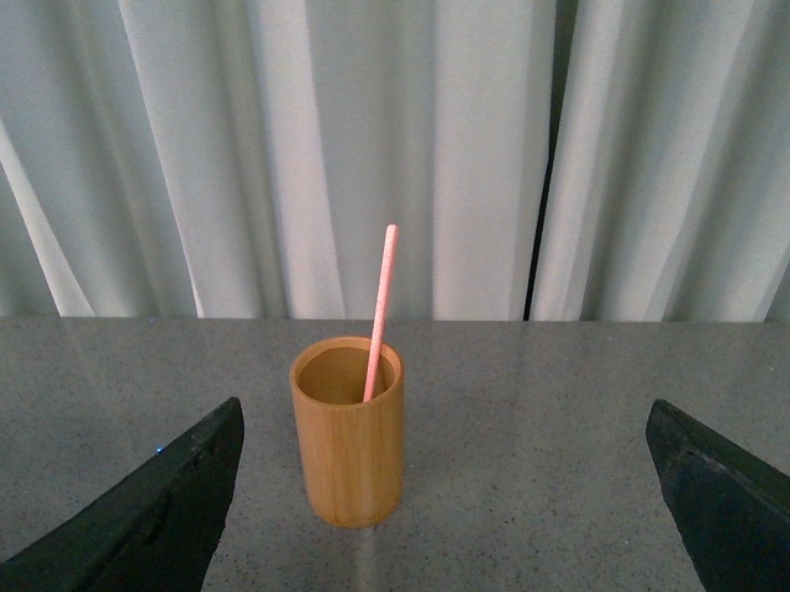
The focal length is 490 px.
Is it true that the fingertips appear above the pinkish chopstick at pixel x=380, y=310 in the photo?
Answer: no
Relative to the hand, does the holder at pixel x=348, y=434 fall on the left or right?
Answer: left
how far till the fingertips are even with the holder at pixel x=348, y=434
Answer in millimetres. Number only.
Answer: 164
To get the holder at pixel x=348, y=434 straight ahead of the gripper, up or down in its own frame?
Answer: down
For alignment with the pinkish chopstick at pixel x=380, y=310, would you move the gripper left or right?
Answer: left
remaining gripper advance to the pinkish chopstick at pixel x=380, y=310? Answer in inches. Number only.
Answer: 9.4
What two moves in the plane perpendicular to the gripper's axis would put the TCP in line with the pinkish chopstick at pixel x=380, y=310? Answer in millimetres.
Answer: left 20, then down 119
